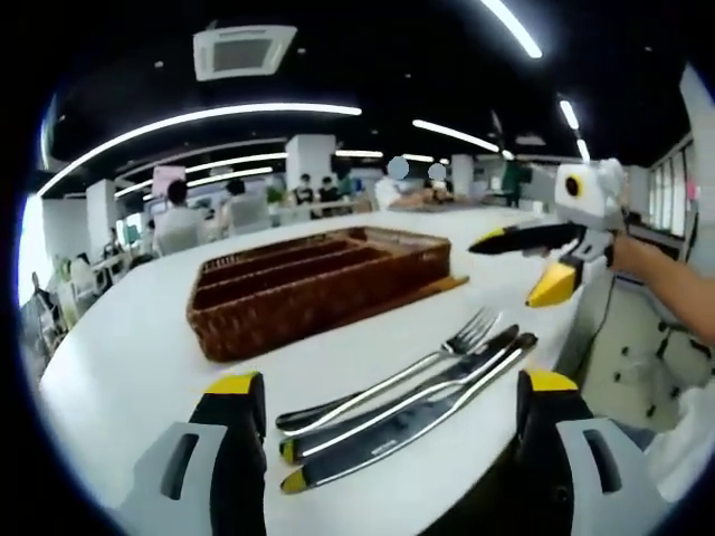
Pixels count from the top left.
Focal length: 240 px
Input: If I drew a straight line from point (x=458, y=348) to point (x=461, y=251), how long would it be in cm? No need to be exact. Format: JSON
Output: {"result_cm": 31}
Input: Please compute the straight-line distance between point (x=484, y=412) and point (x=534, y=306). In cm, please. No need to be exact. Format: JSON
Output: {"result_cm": 8}
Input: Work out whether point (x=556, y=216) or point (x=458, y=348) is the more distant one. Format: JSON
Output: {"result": "point (x=556, y=216)"}
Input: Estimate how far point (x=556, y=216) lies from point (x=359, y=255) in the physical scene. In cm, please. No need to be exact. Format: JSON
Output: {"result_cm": 27}
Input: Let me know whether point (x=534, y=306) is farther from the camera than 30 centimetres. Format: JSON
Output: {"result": false}
